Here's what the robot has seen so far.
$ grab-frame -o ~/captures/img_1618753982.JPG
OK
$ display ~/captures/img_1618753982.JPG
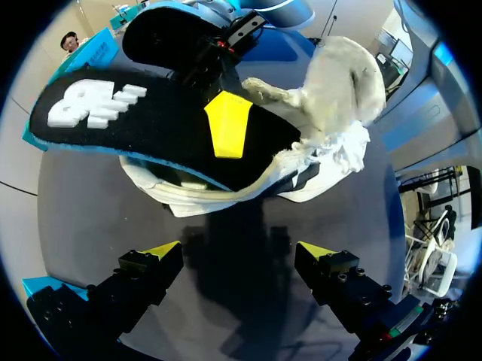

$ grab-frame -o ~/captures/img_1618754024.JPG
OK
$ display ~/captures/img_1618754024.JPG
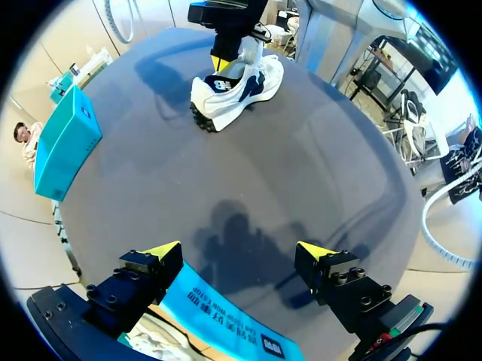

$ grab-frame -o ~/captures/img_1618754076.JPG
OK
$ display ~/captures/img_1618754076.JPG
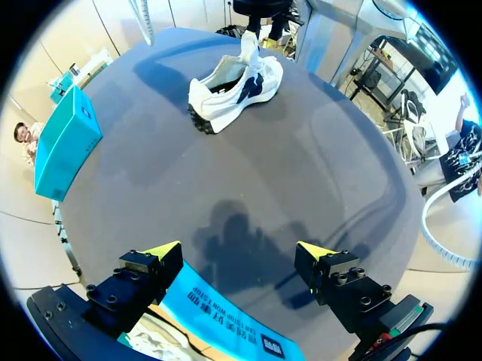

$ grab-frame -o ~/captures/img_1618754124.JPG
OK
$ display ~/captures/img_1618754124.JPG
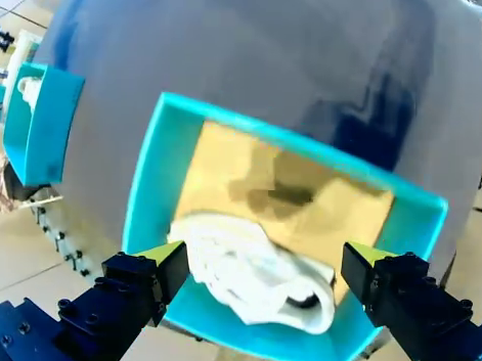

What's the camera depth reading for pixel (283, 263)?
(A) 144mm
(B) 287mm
B
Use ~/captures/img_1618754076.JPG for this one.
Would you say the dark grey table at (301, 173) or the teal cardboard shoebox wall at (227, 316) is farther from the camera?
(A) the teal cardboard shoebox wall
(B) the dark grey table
B
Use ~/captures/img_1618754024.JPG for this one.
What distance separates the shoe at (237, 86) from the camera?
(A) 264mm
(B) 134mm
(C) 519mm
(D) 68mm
A
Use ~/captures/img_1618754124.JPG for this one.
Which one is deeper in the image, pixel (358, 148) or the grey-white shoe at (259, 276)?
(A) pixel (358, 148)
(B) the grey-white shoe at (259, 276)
A
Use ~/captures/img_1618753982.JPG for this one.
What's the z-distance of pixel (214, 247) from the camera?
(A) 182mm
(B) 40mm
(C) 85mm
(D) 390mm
A
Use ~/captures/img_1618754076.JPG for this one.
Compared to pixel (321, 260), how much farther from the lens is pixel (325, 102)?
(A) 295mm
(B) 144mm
A
